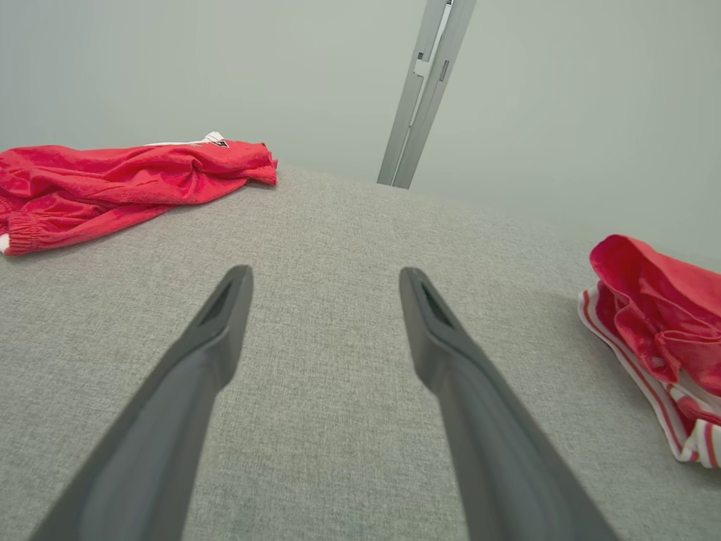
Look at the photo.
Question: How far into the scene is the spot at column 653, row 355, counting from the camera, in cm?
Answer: 25.2 centimetres

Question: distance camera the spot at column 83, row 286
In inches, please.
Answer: 8.6 inches

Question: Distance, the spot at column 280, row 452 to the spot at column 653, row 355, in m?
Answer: 0.240 metres

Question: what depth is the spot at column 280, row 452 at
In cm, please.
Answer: 17.9 centimetres

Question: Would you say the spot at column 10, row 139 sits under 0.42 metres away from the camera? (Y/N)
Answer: N

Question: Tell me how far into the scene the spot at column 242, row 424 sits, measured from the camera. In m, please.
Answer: 0.182 metres

